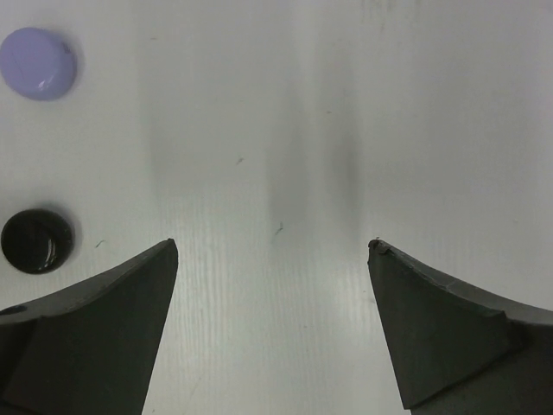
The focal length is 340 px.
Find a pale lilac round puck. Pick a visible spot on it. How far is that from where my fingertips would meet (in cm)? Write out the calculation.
Where the fingertips would meet: at (272, 246), depth ≈ 14.9 cm
Pale lilac round puck: at (37, 62), depth ≈ 23.0 cm
Forward = object depth - fingertip depth = 23.0 - 14.9 = 8.1 cm
Right of the fingertips ≈ -16.3 cm
Down from the fingertips ≈ -11.7 cm
Total distance = sqrt(forward^2 + right^2 + down^2) = sqrt(8.1^2 + (-16.3)^2 + (-11.7)^2) = 21.6 cm
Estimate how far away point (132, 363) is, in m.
0.102
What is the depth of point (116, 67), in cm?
24.4
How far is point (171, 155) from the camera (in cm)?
24.6
